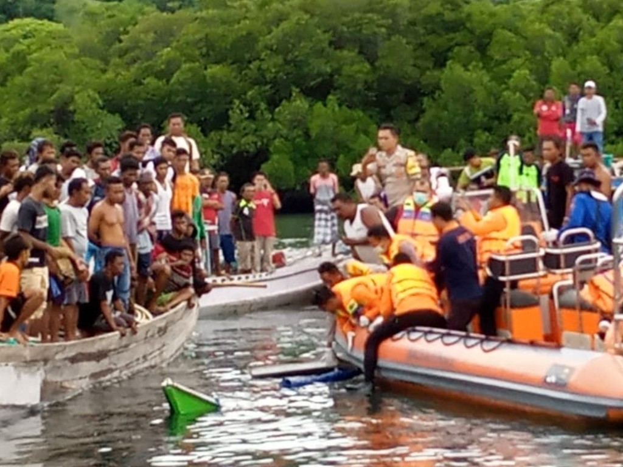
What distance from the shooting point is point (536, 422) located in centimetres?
1609

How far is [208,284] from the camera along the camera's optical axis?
23.4 meters

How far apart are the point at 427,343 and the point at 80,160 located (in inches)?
210

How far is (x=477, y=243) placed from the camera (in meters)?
18.9

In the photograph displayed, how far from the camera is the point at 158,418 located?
17.2 meters

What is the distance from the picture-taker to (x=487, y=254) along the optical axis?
61.3 feet

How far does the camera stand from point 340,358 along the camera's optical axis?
19.7 meters

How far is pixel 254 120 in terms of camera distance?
79.1 meters

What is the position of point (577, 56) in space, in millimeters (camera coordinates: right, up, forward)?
(11288, 7495, 76000)

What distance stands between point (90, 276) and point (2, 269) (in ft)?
5.90

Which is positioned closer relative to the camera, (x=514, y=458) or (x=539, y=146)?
(x=514, y=458)

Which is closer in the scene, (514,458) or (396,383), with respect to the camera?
(514,458)

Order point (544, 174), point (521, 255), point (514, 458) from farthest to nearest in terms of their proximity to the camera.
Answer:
point (544, 174) > point (521, 255) > point (514, 458)

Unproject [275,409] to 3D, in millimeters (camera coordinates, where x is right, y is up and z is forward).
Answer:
(-349, -1726, 17562)

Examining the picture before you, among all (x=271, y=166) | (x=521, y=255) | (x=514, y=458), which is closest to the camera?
(x=514, y=458)

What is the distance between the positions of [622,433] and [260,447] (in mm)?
3134

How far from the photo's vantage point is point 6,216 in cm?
1741

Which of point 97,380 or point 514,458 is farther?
point 97,380

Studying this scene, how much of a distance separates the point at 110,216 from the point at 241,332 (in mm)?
6181

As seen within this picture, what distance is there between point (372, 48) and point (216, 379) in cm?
6077

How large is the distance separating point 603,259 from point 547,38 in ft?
209

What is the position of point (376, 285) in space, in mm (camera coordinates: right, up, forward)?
(673, -536, 18453)

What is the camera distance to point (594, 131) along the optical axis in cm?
2889
